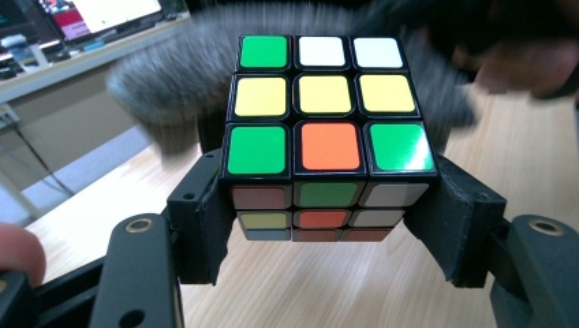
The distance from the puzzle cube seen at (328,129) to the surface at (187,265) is 5.3 cm.
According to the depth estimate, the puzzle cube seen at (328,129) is 8.6 cm from the camera.
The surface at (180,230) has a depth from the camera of 7.3 cm.
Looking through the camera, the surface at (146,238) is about 6.6 cm away.
